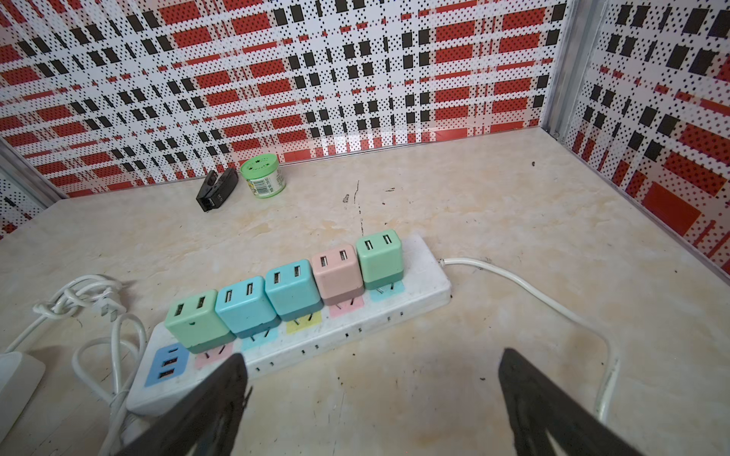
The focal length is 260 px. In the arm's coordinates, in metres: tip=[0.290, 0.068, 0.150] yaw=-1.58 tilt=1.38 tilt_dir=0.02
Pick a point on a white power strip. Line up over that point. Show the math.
White power strip: pixel (356, 328)
Spot straight below the gripper: below the picture
Offset right in the picture ≈ -0.030 m
Offset up in the picture ≈ 0.087 m
Picture right, in the arm's axes = (cos(yaw), sin(yaw)) = (cos(-1.58), sin(-1.58)) = (-0.009, -1.000)
Picture up, in the arm's axes = (-sin(yaw), cos(yaw)) = (1.000, -0.009)
Move = offset right · picture right + offset up · picture up = -0.030 · (-0.009, -1.000) + 0.087 · (1.000, -0.009) = (0.087, 0.029) m
Goal = tip + move = (0.290, 0.068) + (0.087, 0.029) = (0.377, 0.097) m
Length of the move = √(0.087² + 0.029²) = 0.092 m
Lined up to begin with (within 0.02 m)? 0.092 ≥ 0.02, so no
